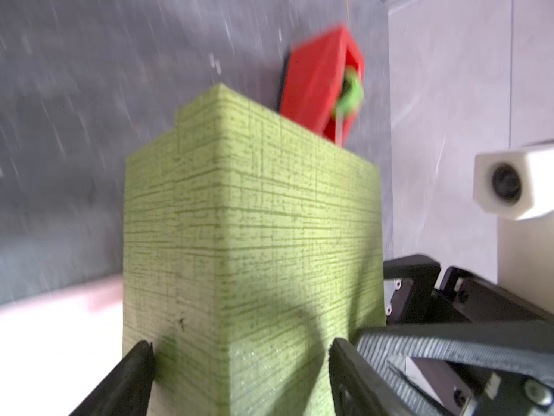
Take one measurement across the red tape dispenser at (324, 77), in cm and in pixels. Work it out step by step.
Physical span ≈ 8.7 cm
Endpoints: (287, 59), (363, 96)
Span in pixels = √((363 − 287)² + (96 − 59)²) = 85 px
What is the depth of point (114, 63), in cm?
16.2
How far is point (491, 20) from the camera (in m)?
0.454
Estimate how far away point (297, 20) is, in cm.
29.6
